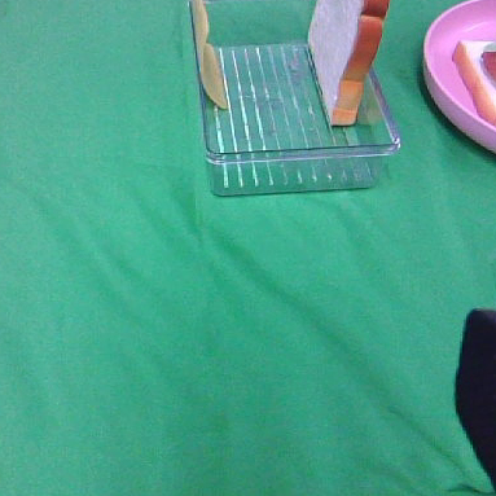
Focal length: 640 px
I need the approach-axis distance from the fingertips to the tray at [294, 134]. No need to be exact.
around 15in
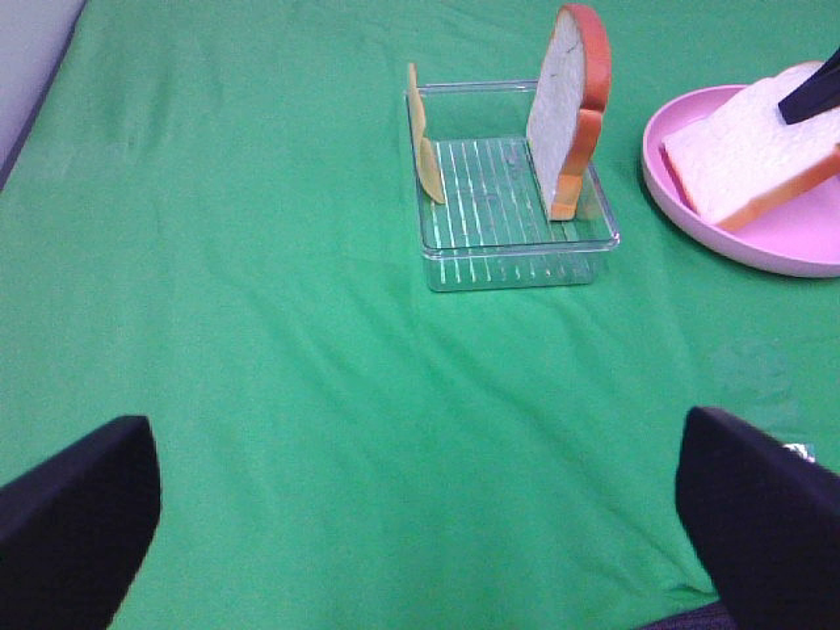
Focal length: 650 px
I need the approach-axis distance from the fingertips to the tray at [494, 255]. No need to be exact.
around 12in
